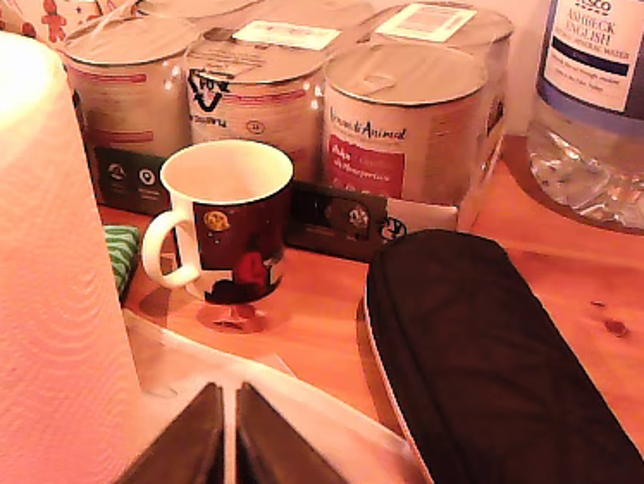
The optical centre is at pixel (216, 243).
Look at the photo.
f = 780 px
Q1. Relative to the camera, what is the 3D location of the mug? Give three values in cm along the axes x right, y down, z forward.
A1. [0.6, -1.5, 46.1]

